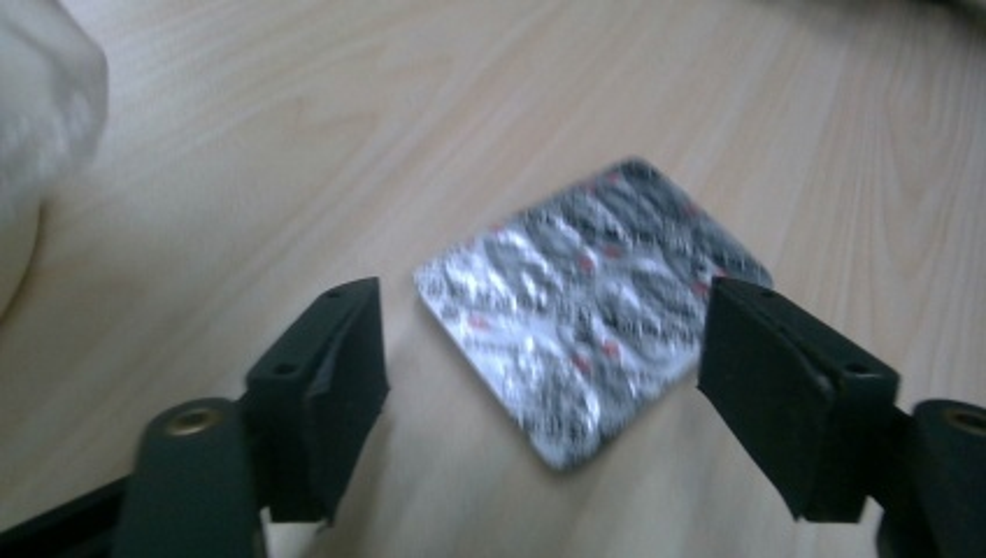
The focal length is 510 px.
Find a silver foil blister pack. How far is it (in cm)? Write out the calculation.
Pixel: (566, 296)
Edge pixels: (535, 207), (668, 383)
Apparent size = sqrt((668 - 535)**2 + (383 - 207)**2) = 221 px
True size ~ 5.7 cm
Depth = focal length * true size / apparent size = 510 * 5.7 / 221 = 13.2 cm
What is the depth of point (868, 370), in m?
0.066
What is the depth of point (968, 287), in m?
0.164
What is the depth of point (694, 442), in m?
0.118
